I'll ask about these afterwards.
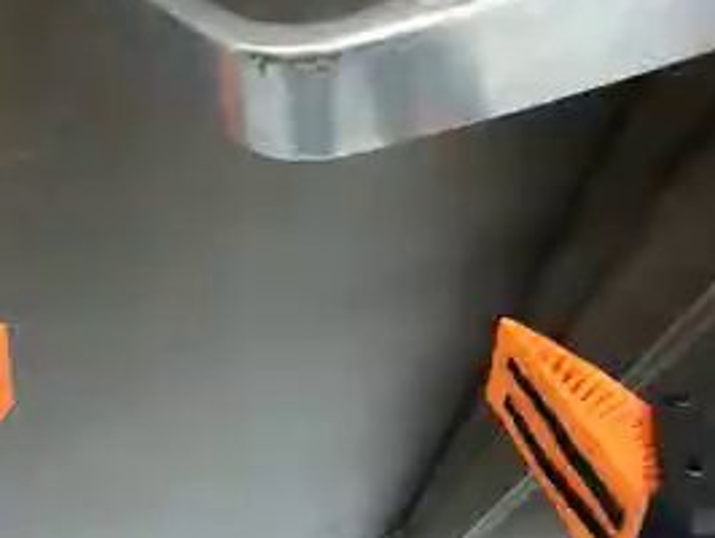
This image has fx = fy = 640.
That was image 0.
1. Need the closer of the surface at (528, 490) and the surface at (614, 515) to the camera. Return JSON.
{"value": "surface at (614, 515)"}
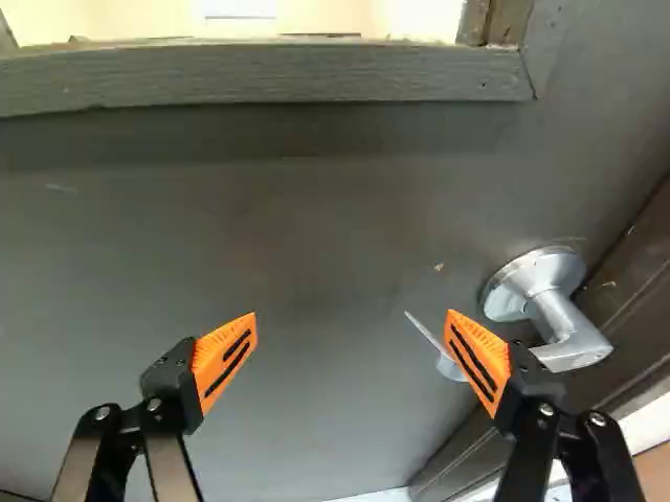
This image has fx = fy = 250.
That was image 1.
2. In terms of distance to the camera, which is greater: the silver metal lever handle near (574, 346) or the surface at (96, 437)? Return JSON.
{"value": "silver metal lever handle near (574, 346)"}
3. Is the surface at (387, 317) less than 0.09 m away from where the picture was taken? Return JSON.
{"value": false}
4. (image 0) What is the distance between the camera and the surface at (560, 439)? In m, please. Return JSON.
{"value_m": 0.163}
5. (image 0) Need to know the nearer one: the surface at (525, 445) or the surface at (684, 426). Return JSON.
{"value": "surface at (684, 426)"}
